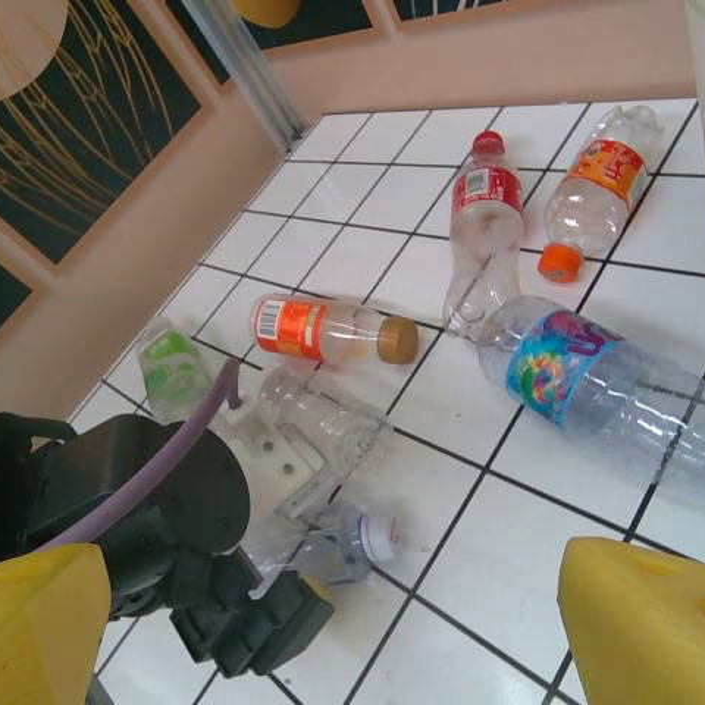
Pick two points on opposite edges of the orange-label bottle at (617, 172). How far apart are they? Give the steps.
Physical span ≈ 5.7 cm
Edge pixels: (580, 152), (644, 186)
Apparent span = sqrt((644 - 580)^2 + (186 - 152)^2) = 72 px
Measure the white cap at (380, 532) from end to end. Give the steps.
Physical span ≈ 3.0 cm
Edge pixels: (380, 516), (380, 561)
Apparent span = 561 - 516 = 45 px
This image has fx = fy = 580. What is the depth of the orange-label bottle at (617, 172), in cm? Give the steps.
Distance from the camera = focal length * physical span / apparent span = 580 * 5.7 / 72 = 45.9 cm
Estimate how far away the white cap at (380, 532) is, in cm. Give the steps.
Distance from the camera = focal length * physical span / apparent span = 580 * 3.0 / 45 = 38.7 cm
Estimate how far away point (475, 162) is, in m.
0.54
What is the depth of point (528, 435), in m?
0.41
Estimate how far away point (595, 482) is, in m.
0.37
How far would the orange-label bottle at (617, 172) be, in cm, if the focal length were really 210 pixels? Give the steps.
Distance from the camera = focal length * physical span / apparent span = 210 * 5.7 / 72 = 16.6 cm
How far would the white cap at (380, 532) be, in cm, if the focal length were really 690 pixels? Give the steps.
Distance from the camera = focal length * physical span / apparent span = 690 * 3.0 / 45 = 46.0 cm
